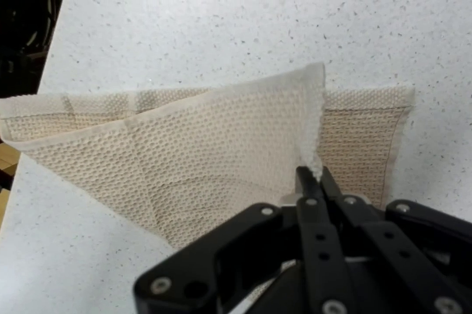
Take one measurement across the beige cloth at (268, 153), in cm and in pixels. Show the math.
Actual size ≈ 28.9 cm
Edges: (61, 176), (398, 139)
Size in the image = √((398 − 61)² + (176 − 139)²) = 339 px
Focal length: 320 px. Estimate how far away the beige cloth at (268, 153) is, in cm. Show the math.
Distance = focal length × actual size ÷ size in the image = 320 × 28.9 ÷ 339 = 27.3 cm
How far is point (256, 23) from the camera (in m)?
0.24
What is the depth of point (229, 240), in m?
0.10
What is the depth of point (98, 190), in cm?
28.7
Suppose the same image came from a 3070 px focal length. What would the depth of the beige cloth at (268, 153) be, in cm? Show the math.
Distance = focal length × actual size ÷ size in the image = 3070 × 28.9 ÷ 339 = 261.7 cm
